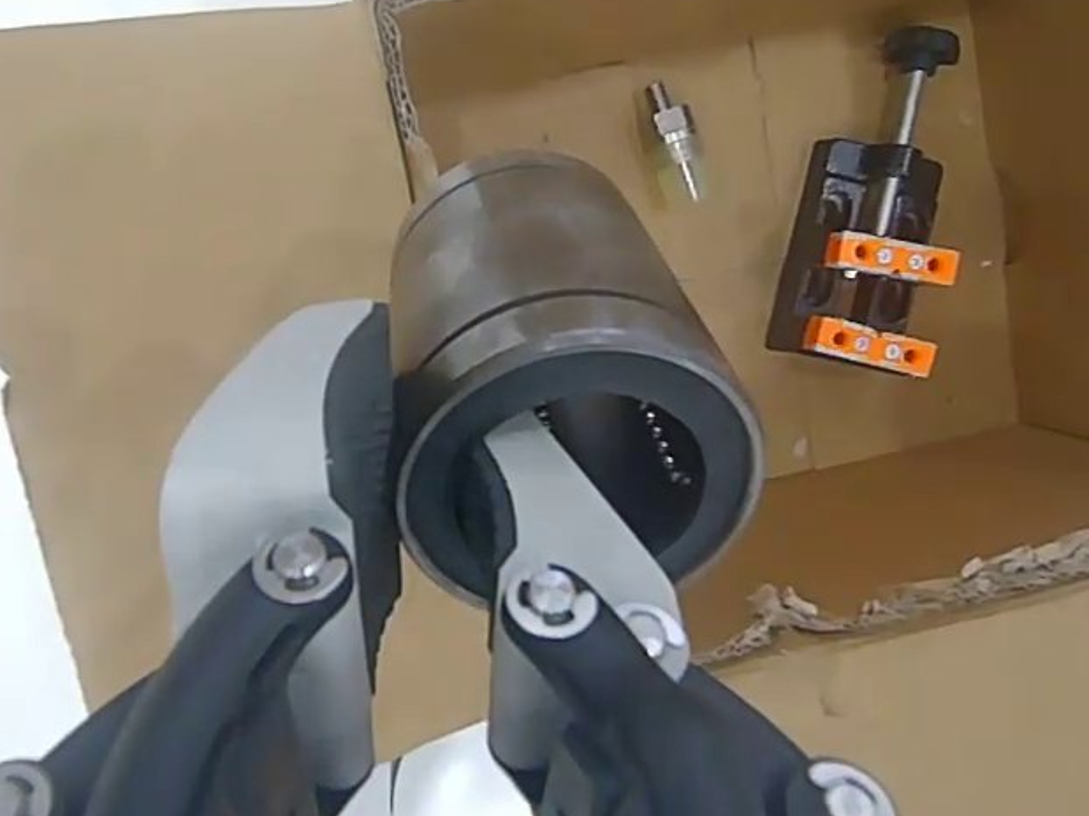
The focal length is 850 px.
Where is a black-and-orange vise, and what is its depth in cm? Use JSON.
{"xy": [862, 252], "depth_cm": 37.6}
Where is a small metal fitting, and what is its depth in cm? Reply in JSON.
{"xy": [667, 131], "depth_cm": 39.1}
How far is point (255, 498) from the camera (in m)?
0.099
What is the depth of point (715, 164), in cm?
41.4
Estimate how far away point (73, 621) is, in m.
0.219
